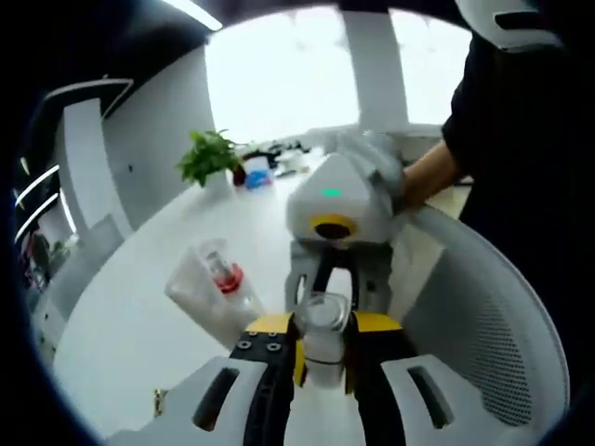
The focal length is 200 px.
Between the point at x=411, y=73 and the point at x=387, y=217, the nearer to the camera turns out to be the point at x=387, y=217.
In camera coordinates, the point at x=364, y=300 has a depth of 14.4 cm.
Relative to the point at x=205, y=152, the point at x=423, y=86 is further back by 82.0 cm.
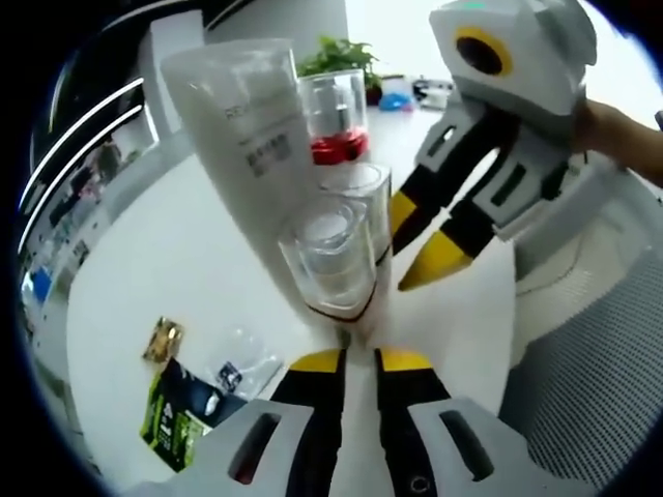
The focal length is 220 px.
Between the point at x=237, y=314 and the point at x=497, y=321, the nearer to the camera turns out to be the point at x=497, y=321.
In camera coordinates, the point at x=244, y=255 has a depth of 23.8 cm.
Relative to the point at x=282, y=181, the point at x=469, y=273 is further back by 11.7 cm.
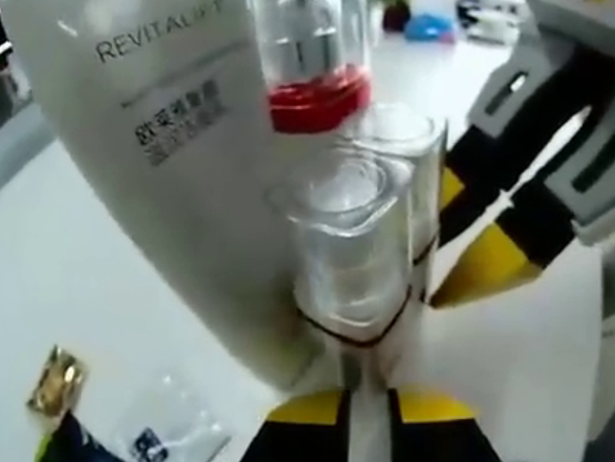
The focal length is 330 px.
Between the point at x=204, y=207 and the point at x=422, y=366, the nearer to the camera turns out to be the point at x=204, y=207.
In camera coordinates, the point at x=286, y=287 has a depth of 9.6 cm.
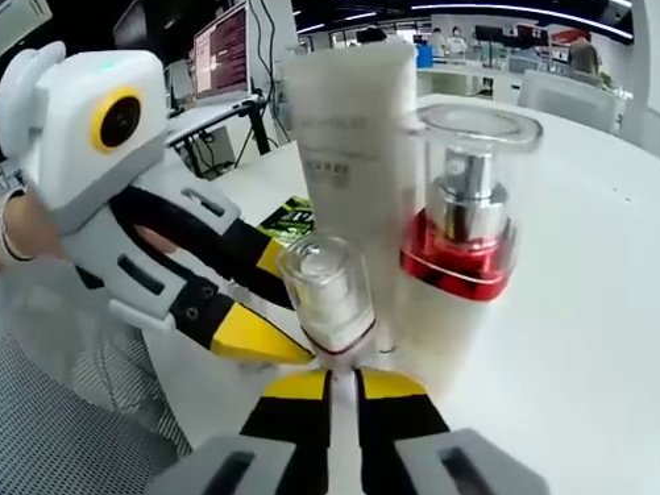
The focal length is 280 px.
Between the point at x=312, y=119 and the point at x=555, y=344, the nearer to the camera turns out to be the point at x=312, y=119.
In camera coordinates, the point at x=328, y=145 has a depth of 9.7 cm.
